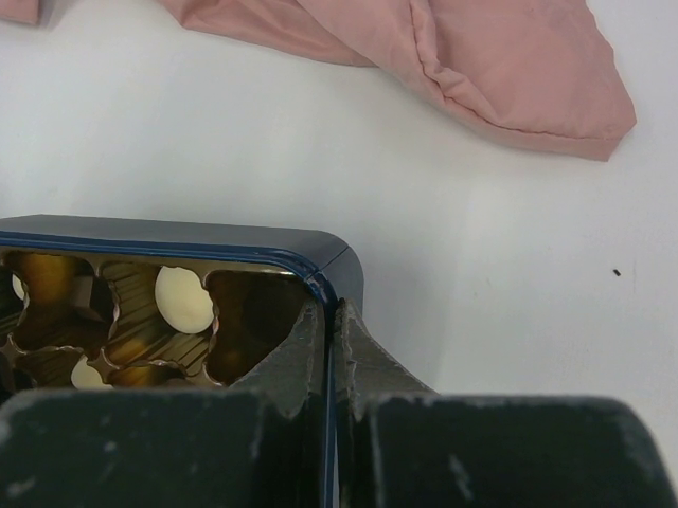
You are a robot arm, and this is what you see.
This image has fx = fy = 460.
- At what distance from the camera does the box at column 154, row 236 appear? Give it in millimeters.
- 162 mm
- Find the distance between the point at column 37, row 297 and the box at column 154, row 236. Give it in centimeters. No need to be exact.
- 7 cm
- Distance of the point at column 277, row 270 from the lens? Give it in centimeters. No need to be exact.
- 14 cm
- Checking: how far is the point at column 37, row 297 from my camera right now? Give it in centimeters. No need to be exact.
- 19 cm
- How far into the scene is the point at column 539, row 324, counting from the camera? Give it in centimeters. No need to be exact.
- 27 cm
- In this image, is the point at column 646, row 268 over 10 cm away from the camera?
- Yes
